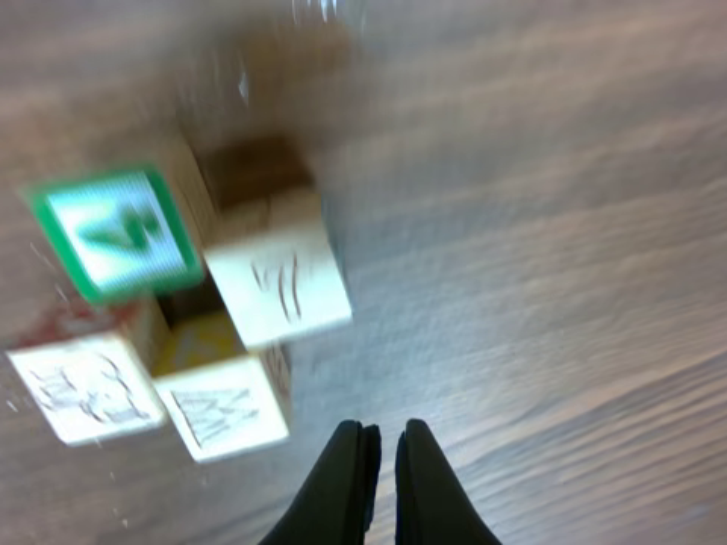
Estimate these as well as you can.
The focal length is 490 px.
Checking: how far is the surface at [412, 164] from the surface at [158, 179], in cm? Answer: 7.1
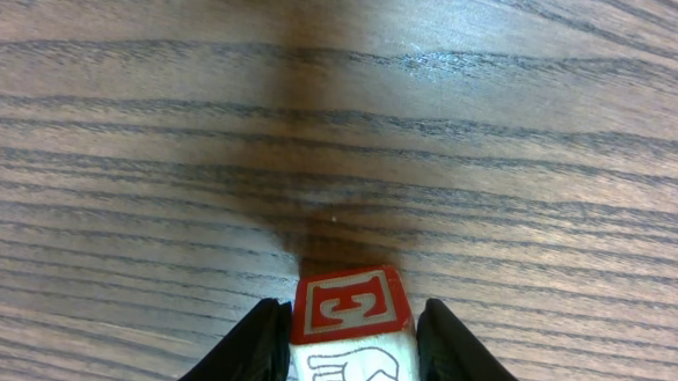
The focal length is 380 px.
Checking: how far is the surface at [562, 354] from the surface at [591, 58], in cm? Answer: 9.5
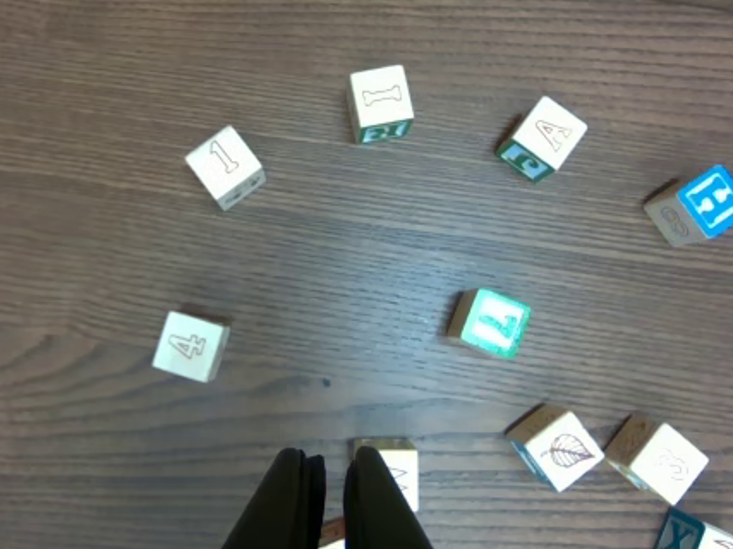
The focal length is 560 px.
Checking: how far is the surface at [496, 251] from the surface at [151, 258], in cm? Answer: 19.9
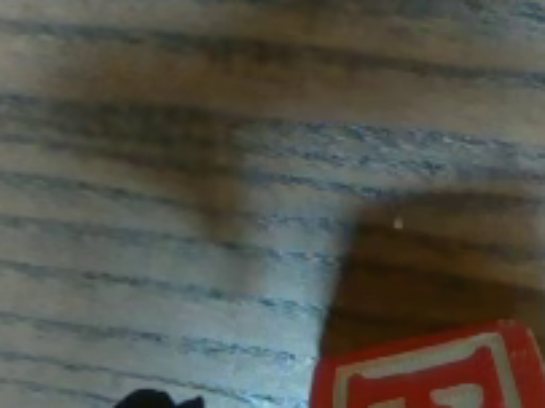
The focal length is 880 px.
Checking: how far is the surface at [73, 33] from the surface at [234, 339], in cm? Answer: 4.6
